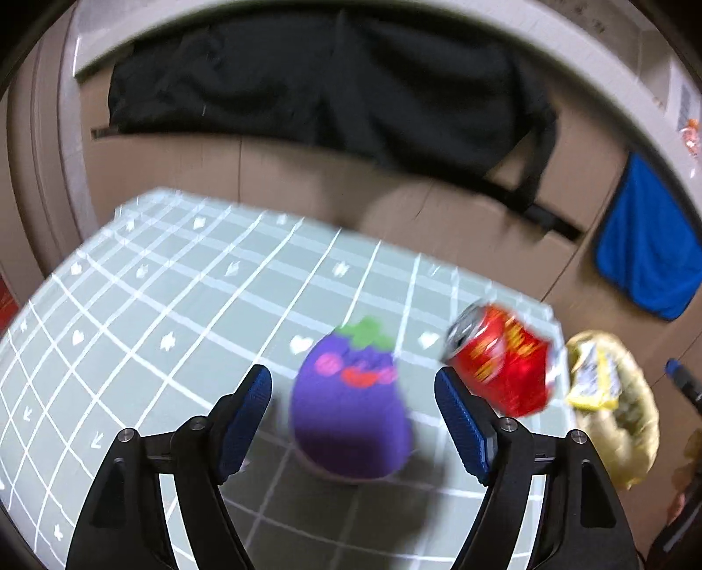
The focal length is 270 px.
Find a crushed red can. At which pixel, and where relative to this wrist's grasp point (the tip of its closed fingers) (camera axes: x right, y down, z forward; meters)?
[500, 373], offset (0.107, 0.021, 0.036)

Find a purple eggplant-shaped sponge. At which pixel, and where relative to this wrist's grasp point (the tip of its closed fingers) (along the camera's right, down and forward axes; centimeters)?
(351, 421), offset (0.0, 3.1, 0.1)

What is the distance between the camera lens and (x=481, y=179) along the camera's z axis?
24.1 centimetres

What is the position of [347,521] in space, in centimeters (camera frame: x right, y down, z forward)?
(-0.2, 12.7, 11.3)

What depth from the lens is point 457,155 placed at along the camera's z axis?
0.727ft

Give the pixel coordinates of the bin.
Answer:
(622, 421)

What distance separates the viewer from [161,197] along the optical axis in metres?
0.314

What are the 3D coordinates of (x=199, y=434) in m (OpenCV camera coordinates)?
(-0.045, 0.041, 0.064)

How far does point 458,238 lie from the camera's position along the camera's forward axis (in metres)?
0.290

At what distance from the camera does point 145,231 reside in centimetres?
25.4

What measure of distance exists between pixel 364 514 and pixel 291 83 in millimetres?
356

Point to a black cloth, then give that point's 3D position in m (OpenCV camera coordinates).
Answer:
(329, 96), at (-0.019, -0.176, 0.190)

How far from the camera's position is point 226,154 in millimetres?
289

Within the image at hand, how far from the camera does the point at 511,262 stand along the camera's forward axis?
286 mm

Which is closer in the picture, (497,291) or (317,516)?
(317,516)

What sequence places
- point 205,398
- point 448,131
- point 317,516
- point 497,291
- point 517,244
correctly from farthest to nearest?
point 497,291 → point 517,244 → point 448,131 → point 205,398 → point 317,516

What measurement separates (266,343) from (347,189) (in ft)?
0.632

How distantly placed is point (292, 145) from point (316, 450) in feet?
0.966

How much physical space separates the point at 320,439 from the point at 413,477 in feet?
0.235

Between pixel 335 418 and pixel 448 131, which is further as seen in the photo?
pixel 448 131

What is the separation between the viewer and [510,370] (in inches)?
6.67

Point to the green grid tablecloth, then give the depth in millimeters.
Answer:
(175, 307), 194 millimeters
